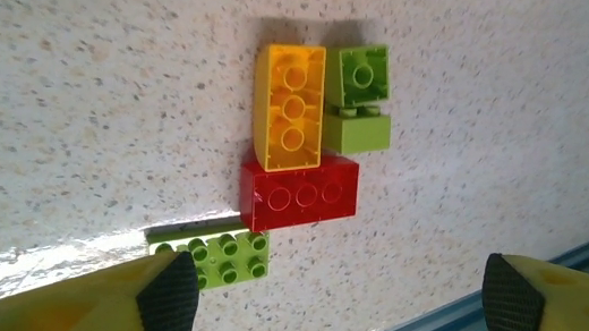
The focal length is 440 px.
Operator: Which side should the red brick at pixel [300, 193] be moved toward, right or left in this photo, to come in line with the gripper?
Robot: Right
Operator: In this photo, which way must the orange brick at pixel [289, 107] travel vertically to reach the green plate at pixel [227, 254]: up or down?
Robot: Down
Operator: Please indicate whether the green plate at pixel [227, 254] is to the right or left of the gripper jaws in the image.
Robot: Left
